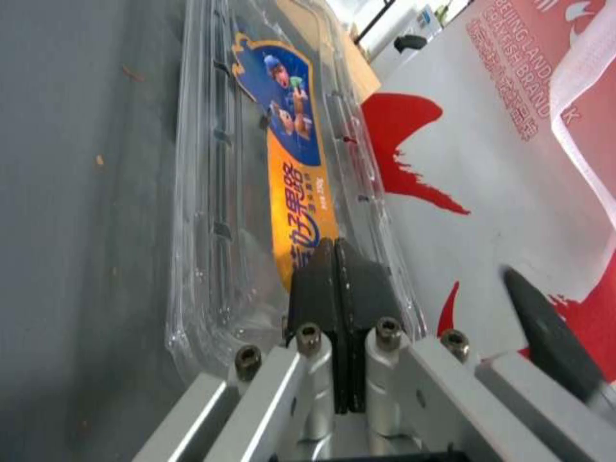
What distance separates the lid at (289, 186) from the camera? 6.4 inches
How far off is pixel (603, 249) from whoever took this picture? 8.2 inches
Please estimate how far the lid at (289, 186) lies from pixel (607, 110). 8.4 inches
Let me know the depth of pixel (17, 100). 4.0 inches
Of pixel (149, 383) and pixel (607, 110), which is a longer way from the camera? Pixel (607, 110)
